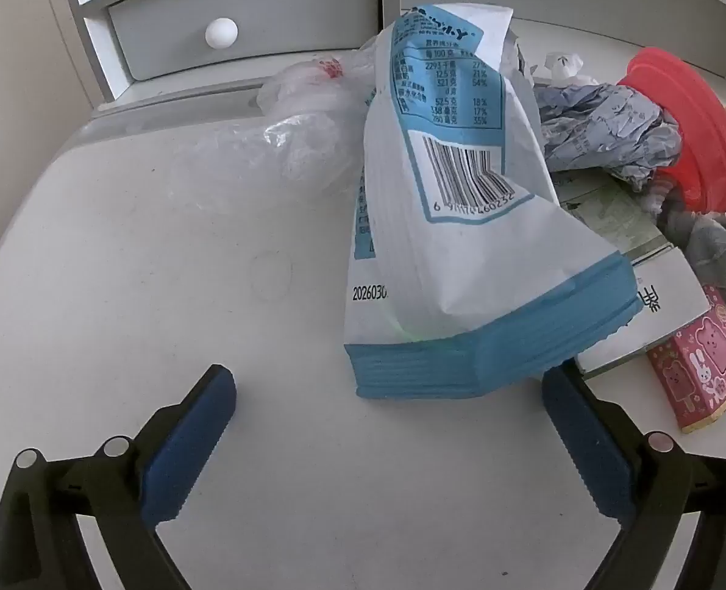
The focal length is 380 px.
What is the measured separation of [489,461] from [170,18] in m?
0.35

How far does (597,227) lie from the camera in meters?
0.12

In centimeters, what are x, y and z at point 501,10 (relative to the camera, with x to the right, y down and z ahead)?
(5.3, -11.0, 10.6)

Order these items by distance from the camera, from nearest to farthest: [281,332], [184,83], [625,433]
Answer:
[625,433]
[281,332]
[184,83]

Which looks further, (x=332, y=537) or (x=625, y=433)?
(x=332, y=537)

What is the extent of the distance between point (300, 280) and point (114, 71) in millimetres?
296

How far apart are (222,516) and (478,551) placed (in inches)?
3.13

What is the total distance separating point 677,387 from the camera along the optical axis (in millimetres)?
97

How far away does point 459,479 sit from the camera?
102mm

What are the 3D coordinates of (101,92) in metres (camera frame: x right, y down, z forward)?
(-0.246, -0.178, 0.243)

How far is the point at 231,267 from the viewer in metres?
0.15

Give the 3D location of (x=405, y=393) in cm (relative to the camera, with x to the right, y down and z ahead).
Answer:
(1.2, 2.7, 10.1)

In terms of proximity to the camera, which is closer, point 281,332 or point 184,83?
point 281,332

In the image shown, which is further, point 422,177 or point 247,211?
point 247,211

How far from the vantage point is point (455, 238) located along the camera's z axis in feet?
0.27

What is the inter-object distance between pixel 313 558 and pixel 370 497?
0.03 m

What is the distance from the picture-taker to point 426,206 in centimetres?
8.1

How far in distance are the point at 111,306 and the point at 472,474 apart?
15.9 centimetres

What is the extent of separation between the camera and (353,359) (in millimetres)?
112

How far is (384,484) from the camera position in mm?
103

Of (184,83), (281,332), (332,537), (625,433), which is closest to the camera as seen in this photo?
(625,433)

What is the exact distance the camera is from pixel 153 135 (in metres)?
0.21

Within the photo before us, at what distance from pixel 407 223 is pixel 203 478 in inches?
4.06
